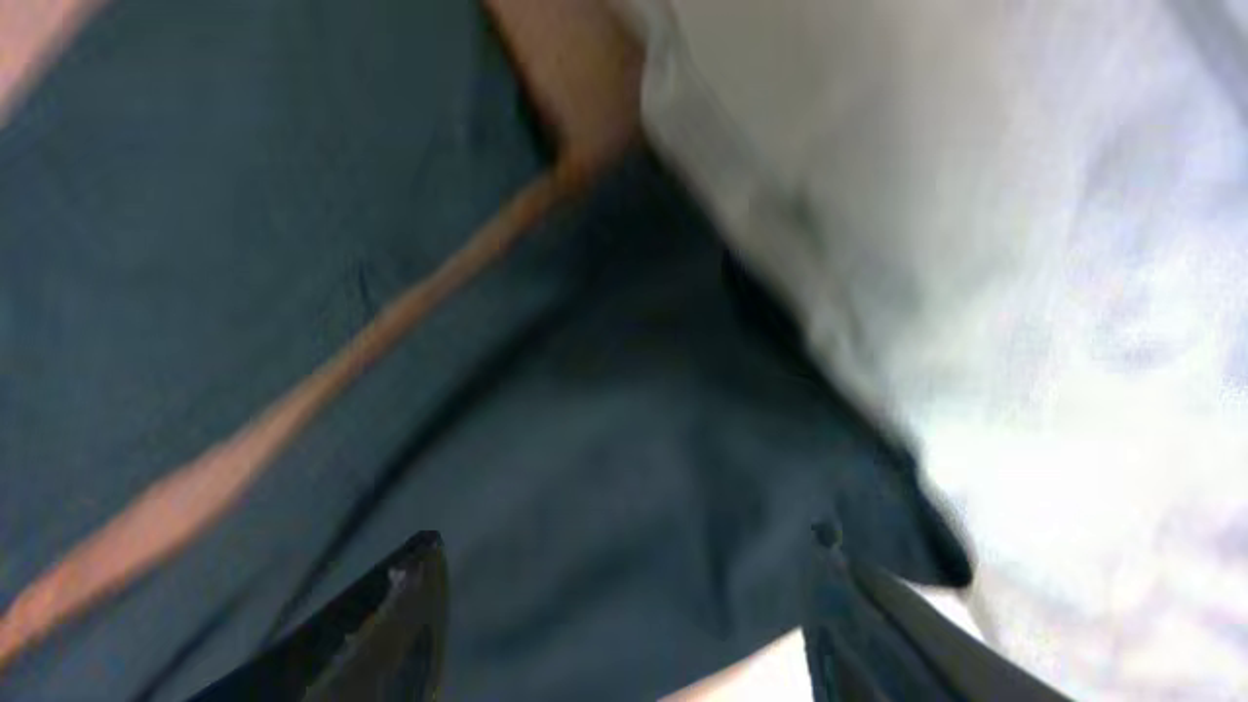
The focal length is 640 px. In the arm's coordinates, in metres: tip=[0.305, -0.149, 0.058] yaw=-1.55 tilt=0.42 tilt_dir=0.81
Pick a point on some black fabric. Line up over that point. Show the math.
Black fabric: pixel (266, 149)
Spot straight below the gripper: (699, 454)
Gap right in the picture ≈ -0.130 m
Gap up in the picture ≈ 0.080 m
Picture right, in the arm's axes = (cos(yaw), sin(yaw)) = (cos(-1.55), sin(-1.55)) = (0.021, -1.000)
Picture up, in the arm's axes = (-sin(yaw), cos(yaw)) = (1.000, 0.021)
Move = gap right × picture right + gap up × picture up = -0.130 × (0.021, -1.000) + 0.080 × (1.000, 0.021) = (0.077, 0.132) m
New position = tip + move = (0.305, -0.149) + (0.077, 0.132) = (0.382, -0.017) m
Distance to move = √(0.077² + 0.132²) = 0.153 m
Already lined up (within 0.02 m)? 0.153 ≥ 0.02, so no
